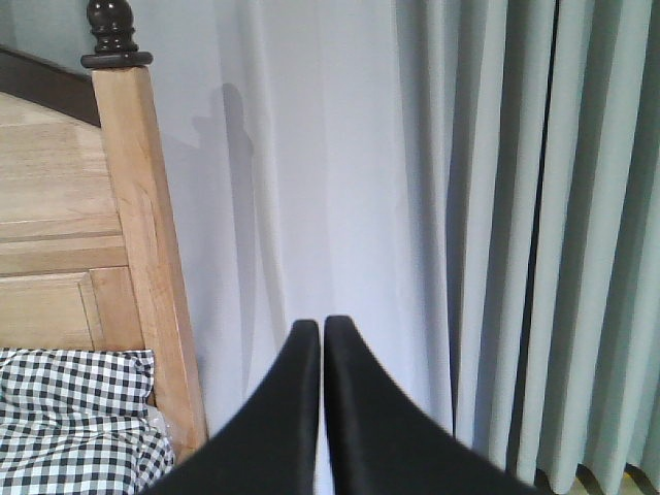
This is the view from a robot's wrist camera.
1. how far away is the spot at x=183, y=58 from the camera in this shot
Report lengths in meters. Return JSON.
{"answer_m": 0.84}
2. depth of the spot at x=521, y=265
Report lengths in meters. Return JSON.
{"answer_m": 1.01}
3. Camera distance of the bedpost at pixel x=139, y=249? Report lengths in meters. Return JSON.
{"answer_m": 0.78}
